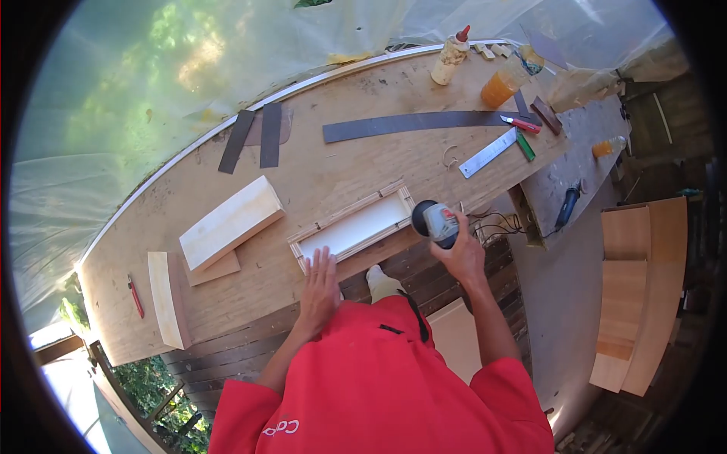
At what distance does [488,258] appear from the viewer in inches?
56.31

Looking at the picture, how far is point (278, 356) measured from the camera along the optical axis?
0.368 m

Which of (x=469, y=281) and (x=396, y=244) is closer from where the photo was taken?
(x=469, y=281)

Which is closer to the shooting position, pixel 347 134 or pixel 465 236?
pixel 465 236

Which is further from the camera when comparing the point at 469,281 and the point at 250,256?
the point at 250,256

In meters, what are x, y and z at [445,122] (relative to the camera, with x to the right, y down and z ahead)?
(0.232, -0.277, 0.612)

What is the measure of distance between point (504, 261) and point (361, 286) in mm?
1041

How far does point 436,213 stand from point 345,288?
39.14 inches

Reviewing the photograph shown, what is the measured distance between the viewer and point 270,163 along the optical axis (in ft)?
1.851

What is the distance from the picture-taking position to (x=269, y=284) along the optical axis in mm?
538

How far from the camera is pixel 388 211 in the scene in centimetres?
56.3

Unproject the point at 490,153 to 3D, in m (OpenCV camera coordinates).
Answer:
(0.369, -0.191, 0.605)

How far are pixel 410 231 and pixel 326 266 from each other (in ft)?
0.785

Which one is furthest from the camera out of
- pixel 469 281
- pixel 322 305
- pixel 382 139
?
pixel 382 139

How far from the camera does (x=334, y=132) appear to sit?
58.1 cm

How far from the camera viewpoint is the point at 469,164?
600 millimetres

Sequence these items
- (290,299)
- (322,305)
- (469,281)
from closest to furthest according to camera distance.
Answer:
(469,281) → (322,305) → (290,299)

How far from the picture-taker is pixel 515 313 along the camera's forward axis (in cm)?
144.5

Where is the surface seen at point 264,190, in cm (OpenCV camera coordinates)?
(-23.5, -6.1, 50.0)

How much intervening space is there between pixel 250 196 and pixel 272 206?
0.064 meters

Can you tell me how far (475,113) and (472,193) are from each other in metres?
0.263

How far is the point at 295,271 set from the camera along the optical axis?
1.789 feet

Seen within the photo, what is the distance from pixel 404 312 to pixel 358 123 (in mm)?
500
